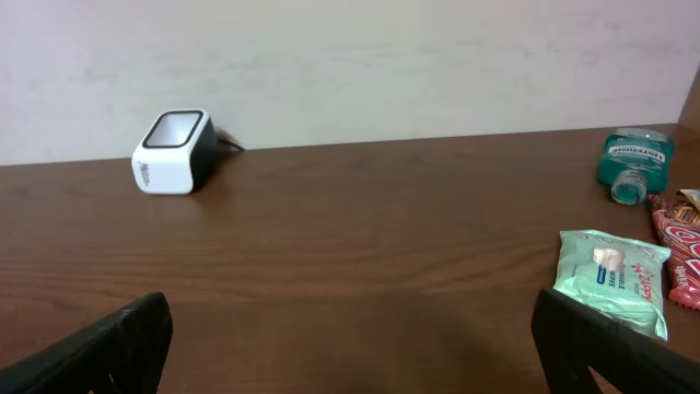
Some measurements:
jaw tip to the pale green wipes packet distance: 272 mm.
